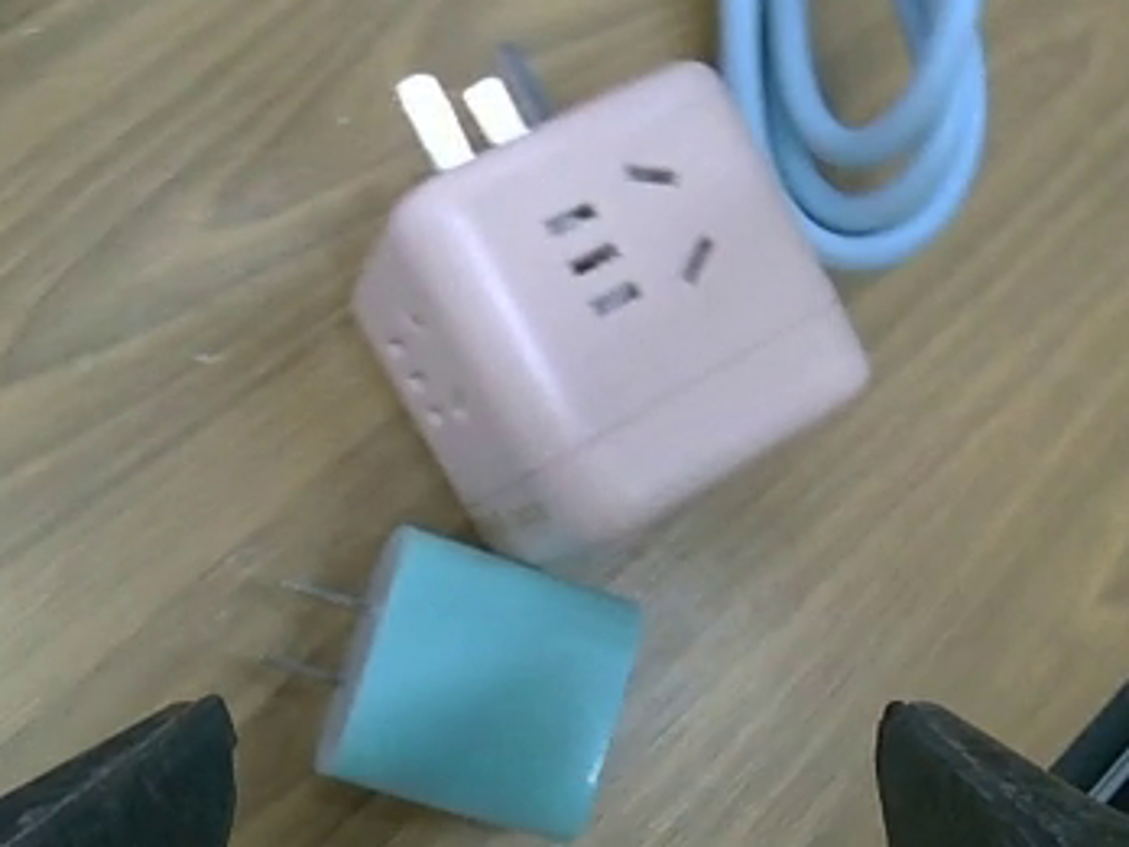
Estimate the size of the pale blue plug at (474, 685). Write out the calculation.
True size ≈ 4.4 cm
Opposite edges: (352, 646), (612, 730)
Size in the image = √((612 - 352)² + (730 - 646)²) = 273 px
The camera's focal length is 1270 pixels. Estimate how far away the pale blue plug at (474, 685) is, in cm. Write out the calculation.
Depth = focal length · true size / size in the image = 1270 · 4.4 / 273 = 20.5 cm
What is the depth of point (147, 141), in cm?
21.4
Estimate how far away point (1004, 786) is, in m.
0.11
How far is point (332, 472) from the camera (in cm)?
22.0
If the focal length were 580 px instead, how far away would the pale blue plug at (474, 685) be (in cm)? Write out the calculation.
Depth = focal length · true size / size in the image = 580 · 4.4 / 273 = 9.3 cm
